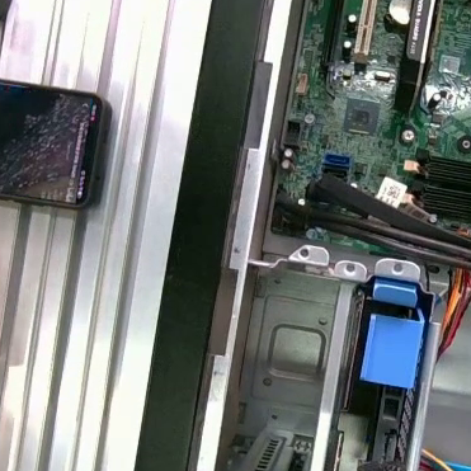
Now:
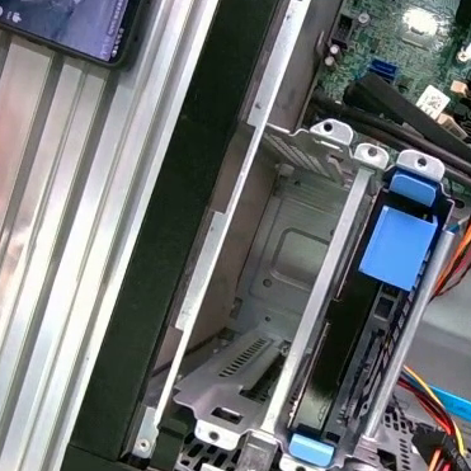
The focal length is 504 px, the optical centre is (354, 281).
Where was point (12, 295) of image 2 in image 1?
[14, 445]
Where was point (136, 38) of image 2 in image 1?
[98, 177]
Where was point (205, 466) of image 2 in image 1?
out of view
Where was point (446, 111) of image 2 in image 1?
[403, 188]
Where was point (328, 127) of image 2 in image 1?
[304, 252]
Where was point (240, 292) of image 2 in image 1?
[242, 396]
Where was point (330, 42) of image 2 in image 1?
[283, 147]
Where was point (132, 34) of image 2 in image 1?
[94, 174]
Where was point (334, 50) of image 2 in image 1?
[288, 153]
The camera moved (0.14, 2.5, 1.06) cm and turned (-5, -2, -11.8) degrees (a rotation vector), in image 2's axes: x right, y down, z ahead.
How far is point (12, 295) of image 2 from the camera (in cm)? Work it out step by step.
Same point in image 1: (14, 445)
Lens distortion: too large to triangulate
Estimated depth: about 35.5 cm
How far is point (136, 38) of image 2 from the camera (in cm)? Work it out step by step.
Same point in image 1: (98, 177)
Lens distortion: small
Corrected for the turn = (98, 177) rotated by (5, 2, 11.8) degrees = (145, 83)
Parallax in y = 83 - 38 = 45 px
Pixels from centre = 83 - 281 = -198 px
Depth = (focal length * move down - pixels from centre * move ahead) / parallax = (504 * 2.5 - (-198) * 1.06) / 45 = (1260 - (-209.88)) / 45 = 1469.88 / 45 = 32.7 cm
